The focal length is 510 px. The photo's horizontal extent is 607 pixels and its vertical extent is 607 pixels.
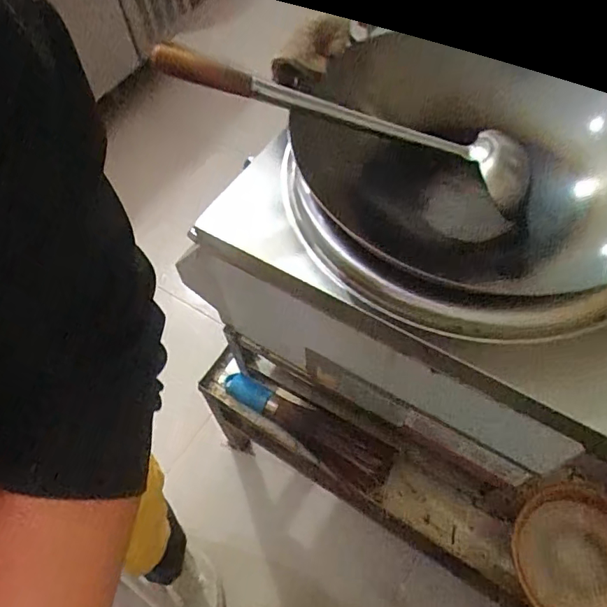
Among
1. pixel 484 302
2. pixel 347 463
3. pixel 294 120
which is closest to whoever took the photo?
pixel 484 302

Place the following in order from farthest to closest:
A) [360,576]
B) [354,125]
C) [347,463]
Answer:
[360,576] → [347,463] → [354,125]

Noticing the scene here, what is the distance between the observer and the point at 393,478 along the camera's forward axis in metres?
0.797

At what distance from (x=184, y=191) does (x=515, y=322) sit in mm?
857

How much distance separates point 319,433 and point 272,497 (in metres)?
0.421

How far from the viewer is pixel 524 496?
0.754 metres

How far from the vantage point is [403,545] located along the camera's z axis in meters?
1.084

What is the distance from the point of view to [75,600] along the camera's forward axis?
29.1 centimetres

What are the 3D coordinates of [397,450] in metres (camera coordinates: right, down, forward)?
(0.146, 0.228, 0.784)

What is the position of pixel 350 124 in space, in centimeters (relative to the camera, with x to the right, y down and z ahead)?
(5.6, -21.3, 60.2)

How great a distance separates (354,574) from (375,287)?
2.744 feet

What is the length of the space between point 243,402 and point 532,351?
0.529 m

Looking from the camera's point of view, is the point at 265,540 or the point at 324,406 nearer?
the point at 324,406

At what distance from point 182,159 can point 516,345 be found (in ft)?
2.830

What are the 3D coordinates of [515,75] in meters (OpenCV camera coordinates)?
(0.221, -0.238, 0.528)

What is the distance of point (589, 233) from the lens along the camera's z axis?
23.20 inches

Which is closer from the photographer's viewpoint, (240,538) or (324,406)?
(324,406)

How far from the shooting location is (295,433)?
0.849m

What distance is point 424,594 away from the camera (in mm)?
1066

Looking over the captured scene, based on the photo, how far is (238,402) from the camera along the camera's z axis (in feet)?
2.926

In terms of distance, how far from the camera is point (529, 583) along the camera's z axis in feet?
2.435

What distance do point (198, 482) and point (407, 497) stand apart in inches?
21.98
